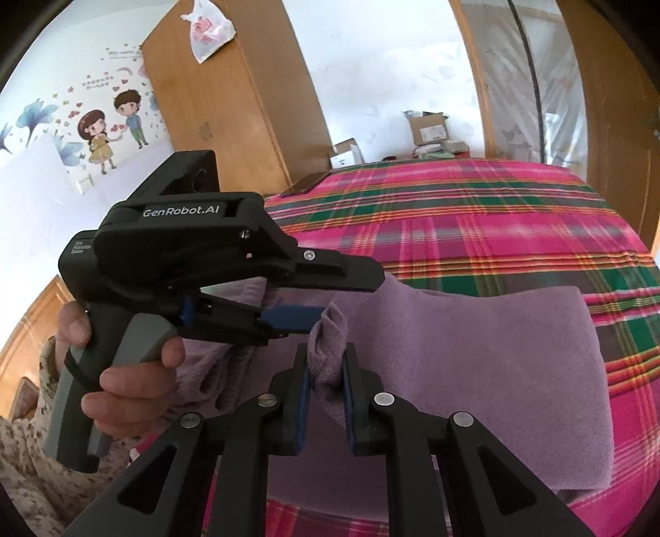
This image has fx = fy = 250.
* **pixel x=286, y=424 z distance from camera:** 0.071 metres
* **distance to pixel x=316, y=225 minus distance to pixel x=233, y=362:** 0.205 metres
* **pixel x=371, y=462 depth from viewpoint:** 0.119 metres
